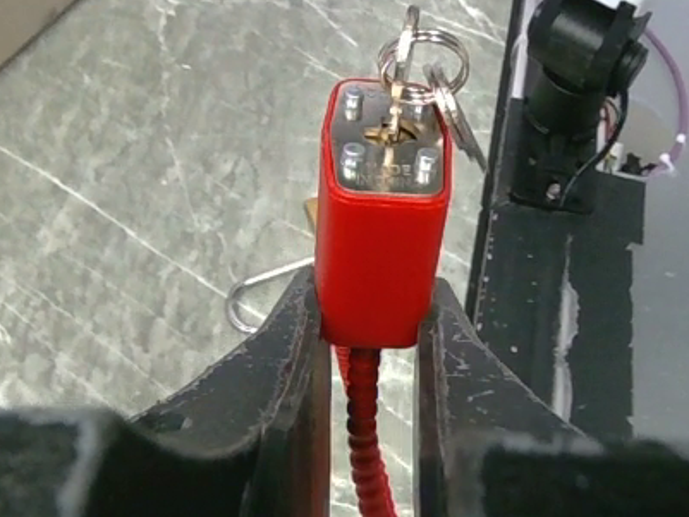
Actual length of the red lock at <384, 193>, please. In cm, please. 3.9 centimetres.
Is the breadth of the red lock at <384, 193> smaller than 3.3 centimetres? (yes/no) Yes.
